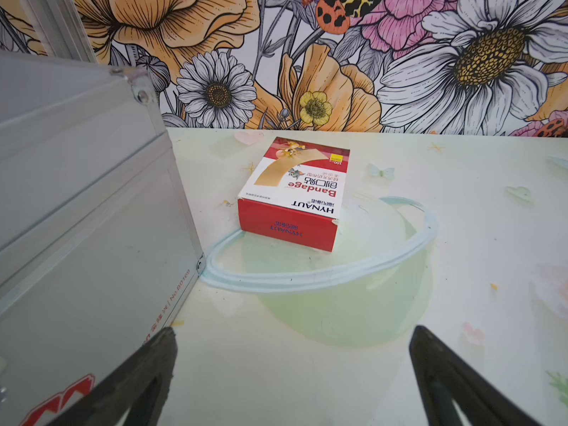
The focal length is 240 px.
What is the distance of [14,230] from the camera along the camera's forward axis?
0.089 metres

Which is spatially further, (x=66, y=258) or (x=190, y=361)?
(x=190, y=361)

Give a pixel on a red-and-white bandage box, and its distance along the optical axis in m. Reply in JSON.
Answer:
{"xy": [295, 192], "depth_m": 0.245}

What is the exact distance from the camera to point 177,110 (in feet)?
1.370

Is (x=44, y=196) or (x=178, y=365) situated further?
(x=178, y=365)

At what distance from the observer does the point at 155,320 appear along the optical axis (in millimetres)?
177

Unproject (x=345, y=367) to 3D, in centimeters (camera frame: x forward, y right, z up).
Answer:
(17.6, 4.6, -10.6)

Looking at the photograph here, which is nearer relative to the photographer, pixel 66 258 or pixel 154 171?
pixel 66 258

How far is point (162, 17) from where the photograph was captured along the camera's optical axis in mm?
333

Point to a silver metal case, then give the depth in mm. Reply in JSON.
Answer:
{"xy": [66, 206], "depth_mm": 104}

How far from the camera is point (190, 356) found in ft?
0.597

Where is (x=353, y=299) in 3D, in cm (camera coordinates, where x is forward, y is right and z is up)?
(21.3, 6.2, -7.2)

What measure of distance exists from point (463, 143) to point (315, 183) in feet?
1.168

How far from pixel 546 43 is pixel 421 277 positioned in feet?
1.459

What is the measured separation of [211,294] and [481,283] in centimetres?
25.6

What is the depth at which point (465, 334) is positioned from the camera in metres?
0.191

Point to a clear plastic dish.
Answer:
(331,280)

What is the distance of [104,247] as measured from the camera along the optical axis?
124 millimetres

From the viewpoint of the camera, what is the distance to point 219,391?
0.167 metres

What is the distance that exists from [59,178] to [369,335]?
0.693 ft
